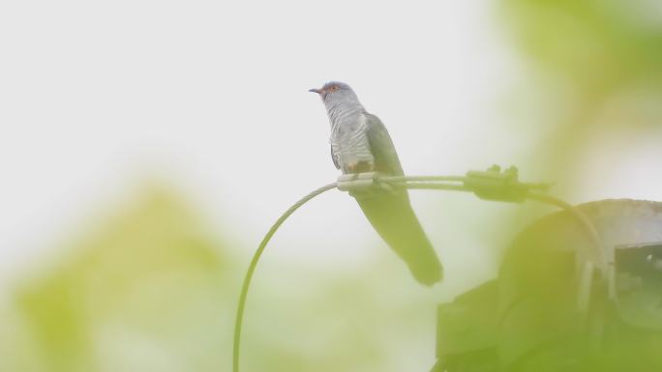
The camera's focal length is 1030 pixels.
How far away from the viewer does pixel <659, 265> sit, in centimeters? 76.4 cm
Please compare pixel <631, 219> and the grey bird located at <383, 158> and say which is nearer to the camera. pixel <631, 219>
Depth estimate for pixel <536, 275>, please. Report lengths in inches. 26.3 in
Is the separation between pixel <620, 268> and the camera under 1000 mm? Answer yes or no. yes
